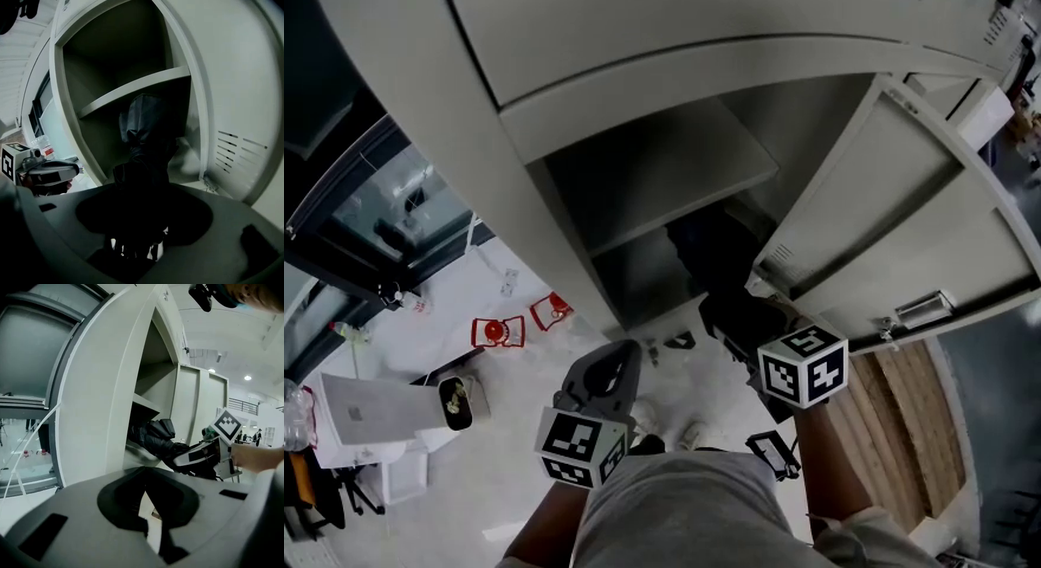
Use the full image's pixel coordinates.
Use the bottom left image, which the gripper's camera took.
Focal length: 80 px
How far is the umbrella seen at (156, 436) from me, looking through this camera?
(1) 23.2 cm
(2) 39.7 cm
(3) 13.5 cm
(1) 23.2 cm
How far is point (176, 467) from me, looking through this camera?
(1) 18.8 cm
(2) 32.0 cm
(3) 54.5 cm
(1) 18.8 cm
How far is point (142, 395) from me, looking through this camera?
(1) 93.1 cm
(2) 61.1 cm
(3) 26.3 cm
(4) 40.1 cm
(4) 40.1 cm
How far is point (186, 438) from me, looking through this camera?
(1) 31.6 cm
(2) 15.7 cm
(1) 31.6 cm
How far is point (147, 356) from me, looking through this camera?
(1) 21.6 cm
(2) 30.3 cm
(2) 30.3 cm
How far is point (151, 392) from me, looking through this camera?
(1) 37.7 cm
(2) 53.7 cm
(1) 37.7 cm
